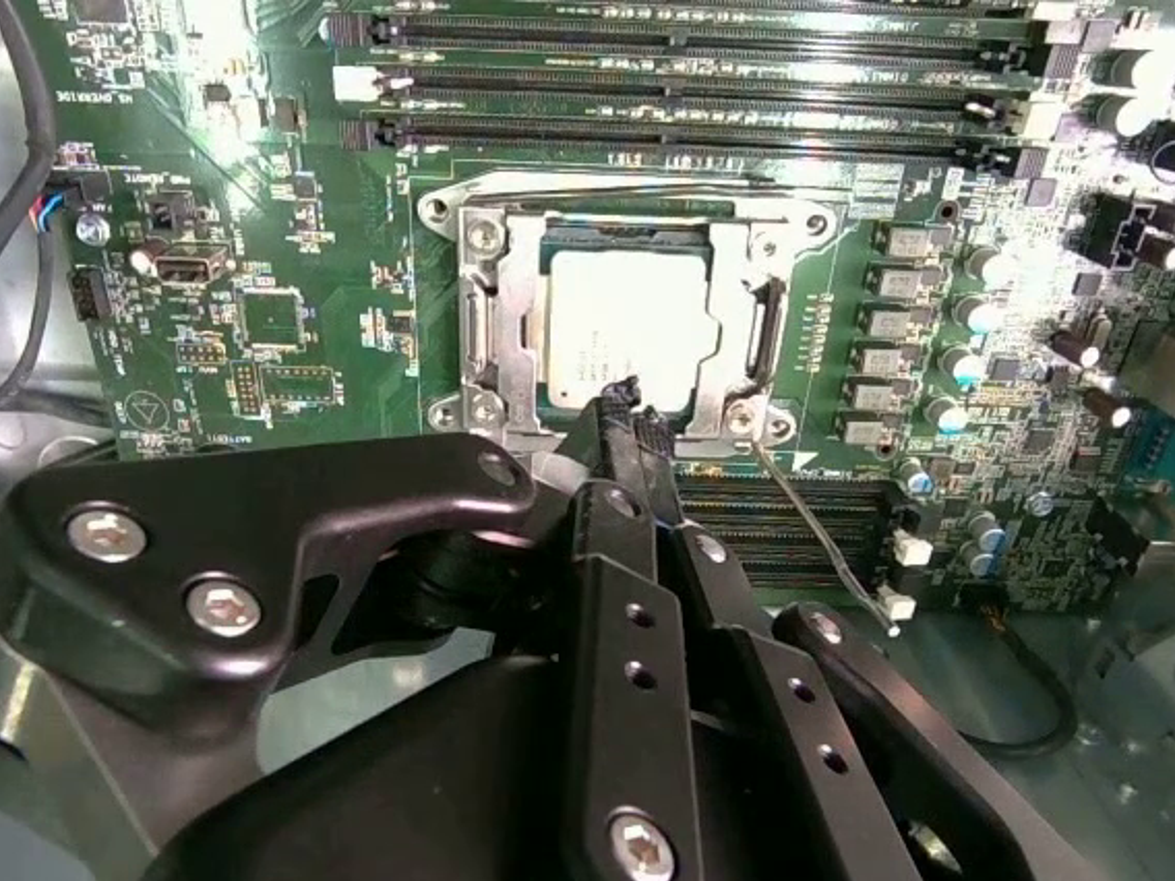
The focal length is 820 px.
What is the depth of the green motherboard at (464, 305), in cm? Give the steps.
Physical size ≈ 28.5 cm
Opposite edges: (75, 305), (1169, 305)
Size in the image = 1169 - 75 = 1094 px
Distance from the camera = focal length × physical size / size in the image = 820 × 28.5 / 1094 = 21.4 cm
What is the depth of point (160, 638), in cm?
6.5
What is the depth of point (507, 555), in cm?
10.9
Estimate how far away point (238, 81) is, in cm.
18.8
